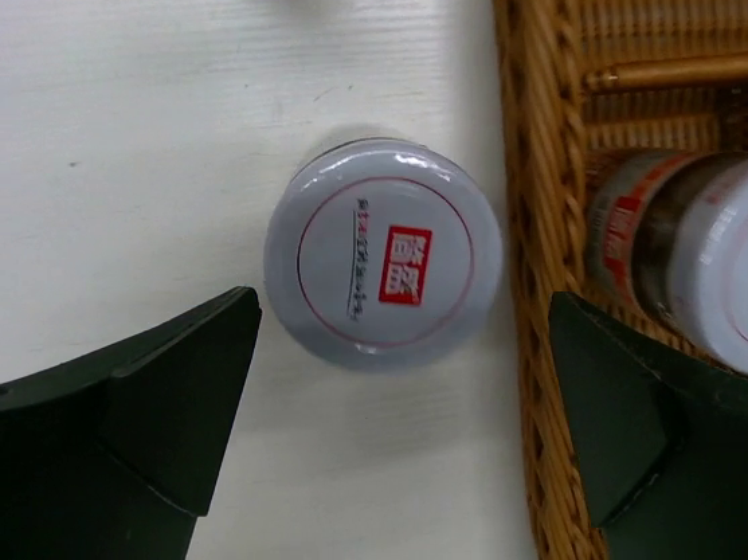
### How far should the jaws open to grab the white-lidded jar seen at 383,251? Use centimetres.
Maybe 6.0 cm.

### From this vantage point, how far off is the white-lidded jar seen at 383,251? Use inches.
Somewhere near 5.2 in.

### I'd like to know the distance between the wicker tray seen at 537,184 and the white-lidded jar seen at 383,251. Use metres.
0.066 m

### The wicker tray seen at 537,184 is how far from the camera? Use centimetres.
It's 17.3 cm away.

